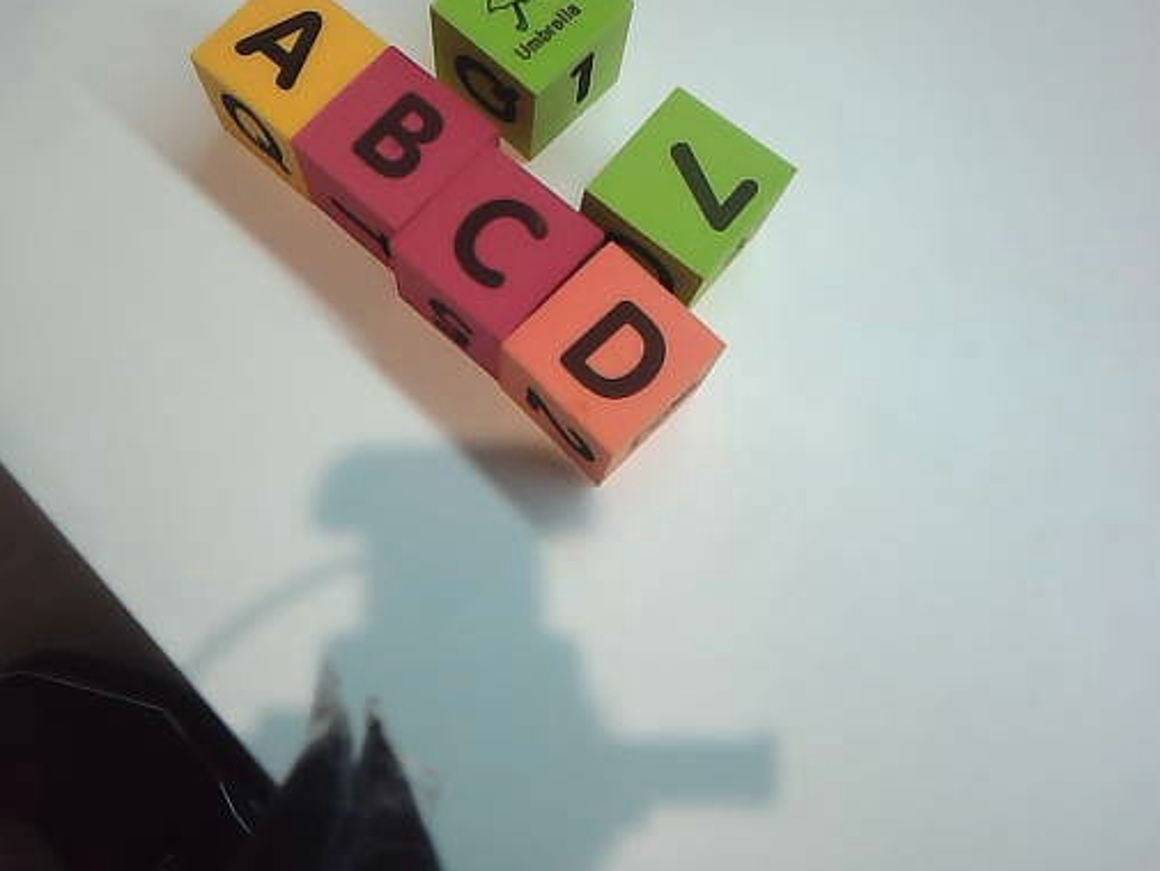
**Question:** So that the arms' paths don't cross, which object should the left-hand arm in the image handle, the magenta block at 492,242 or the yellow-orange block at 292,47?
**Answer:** the yellow-orange block

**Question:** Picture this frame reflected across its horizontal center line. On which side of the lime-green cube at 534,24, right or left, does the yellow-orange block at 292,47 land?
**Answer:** left

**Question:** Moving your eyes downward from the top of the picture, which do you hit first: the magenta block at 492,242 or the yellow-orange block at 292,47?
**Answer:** the yellow-orange block

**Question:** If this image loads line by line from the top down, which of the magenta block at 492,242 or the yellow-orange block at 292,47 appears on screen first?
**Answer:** the yellow-orange block

